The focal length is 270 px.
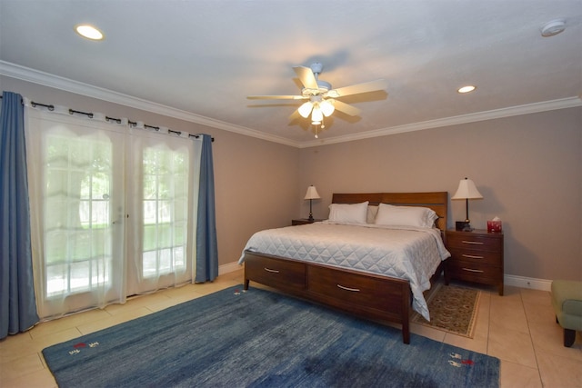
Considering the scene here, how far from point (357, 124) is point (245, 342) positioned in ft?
11.4

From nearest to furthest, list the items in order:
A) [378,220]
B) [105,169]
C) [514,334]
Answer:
[514,334] < [105,169] < [378,220]

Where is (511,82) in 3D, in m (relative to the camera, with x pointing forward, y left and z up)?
(2.74, -2.27, 1.15)

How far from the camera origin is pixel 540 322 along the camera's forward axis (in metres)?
2.60

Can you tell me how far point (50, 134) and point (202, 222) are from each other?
6.27 ft

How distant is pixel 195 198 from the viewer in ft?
12.7

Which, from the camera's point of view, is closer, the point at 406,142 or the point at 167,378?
the point at 167,378

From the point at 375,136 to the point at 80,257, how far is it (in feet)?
14.9

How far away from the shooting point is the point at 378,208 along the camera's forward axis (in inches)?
173

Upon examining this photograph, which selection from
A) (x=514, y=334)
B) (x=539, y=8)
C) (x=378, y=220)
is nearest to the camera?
(x=539, y=8)

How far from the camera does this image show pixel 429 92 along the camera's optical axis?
9.84 feet

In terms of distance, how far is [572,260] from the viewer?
3283 millimetres

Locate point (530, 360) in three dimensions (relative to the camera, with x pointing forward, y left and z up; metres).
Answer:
(2.02, -1.81, -1.26)

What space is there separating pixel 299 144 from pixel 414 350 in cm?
437

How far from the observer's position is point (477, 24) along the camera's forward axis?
71.8 inches

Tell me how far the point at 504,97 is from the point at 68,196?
4.99 meters

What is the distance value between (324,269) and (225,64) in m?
2.20

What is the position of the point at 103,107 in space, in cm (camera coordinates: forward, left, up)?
(306, 215, 99)

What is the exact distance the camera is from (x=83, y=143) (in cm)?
287

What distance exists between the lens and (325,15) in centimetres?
172

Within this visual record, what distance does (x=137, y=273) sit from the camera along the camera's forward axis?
10.9 feet

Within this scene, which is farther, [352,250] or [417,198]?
[417,198]

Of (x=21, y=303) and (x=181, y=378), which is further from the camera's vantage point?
(x=21, y=303)
